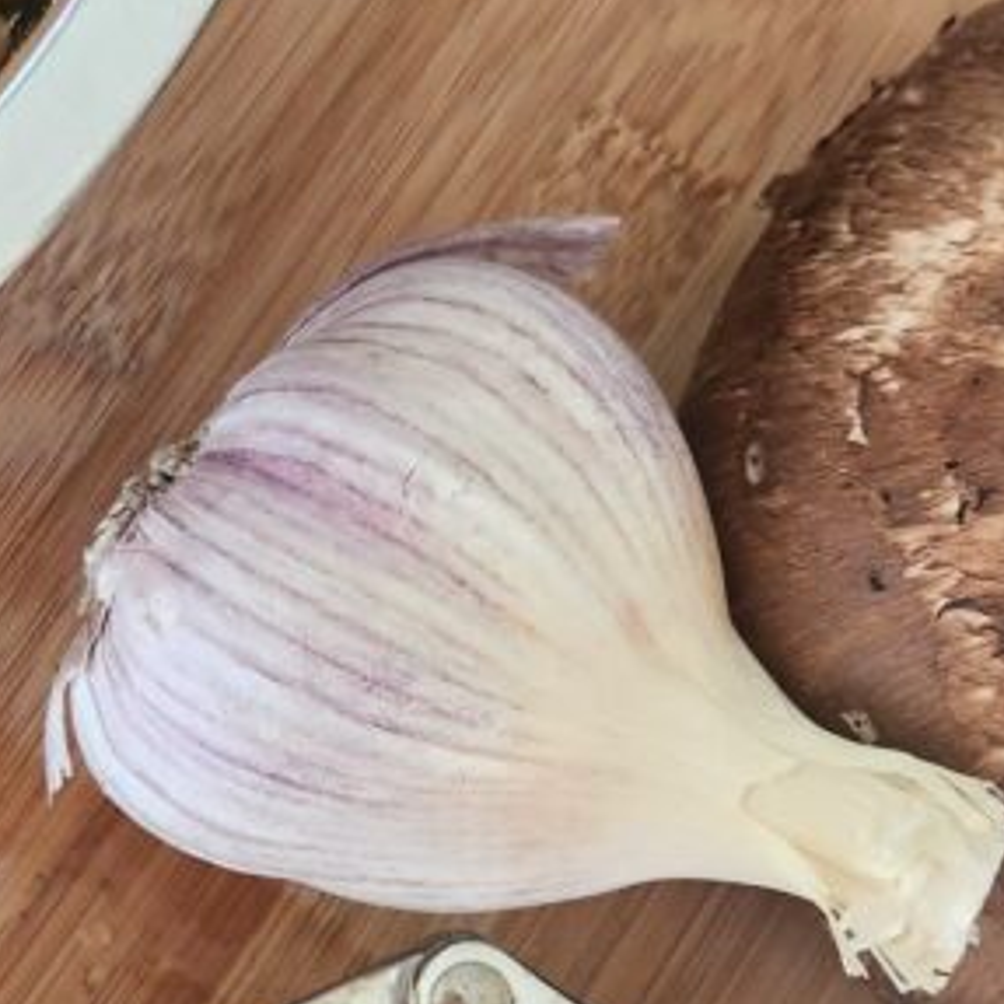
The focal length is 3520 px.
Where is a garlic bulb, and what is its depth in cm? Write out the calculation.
Location: (481, 634)
Edges: (148, 470), (988, 886)
Size in pixels = √((988 - 148)² + (886 - 470)²) = 937 px
Physical size ≈ 6.8 cm
Depth = focal length × physical size / size in pixels = 3520 × 6.8 / 937 = 25.5 cm
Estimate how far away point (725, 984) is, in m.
0.28
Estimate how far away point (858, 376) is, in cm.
25.3
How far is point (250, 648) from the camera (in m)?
0.26
